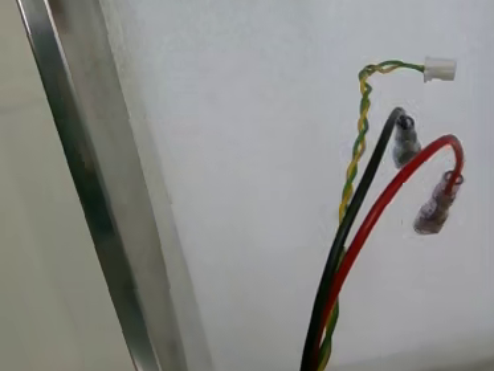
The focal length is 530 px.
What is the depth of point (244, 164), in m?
0.23
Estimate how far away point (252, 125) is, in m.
0.22
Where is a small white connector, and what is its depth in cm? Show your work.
Pixel: (433, 69)
Edges: (424, 70), (456, 70)
Size in pixels = 456 - 424 = 32 px
Actual size: about 1.3 cm
Distance = focal length * actual size / size in pixels = 530 * 1.3 / 32 = 21.5 cm
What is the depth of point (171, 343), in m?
0.23
